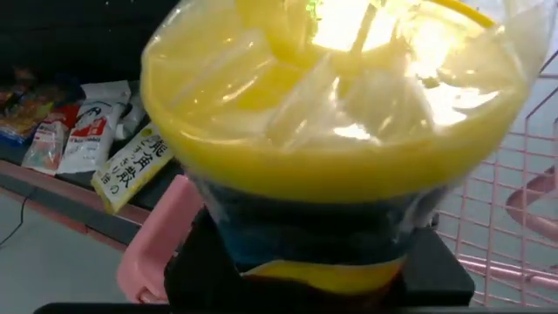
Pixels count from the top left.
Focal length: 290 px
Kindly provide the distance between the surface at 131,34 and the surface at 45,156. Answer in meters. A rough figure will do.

About 0.33 meters.

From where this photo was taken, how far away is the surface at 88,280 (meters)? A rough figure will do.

About 1.03 meters.

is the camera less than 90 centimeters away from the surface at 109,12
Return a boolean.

True

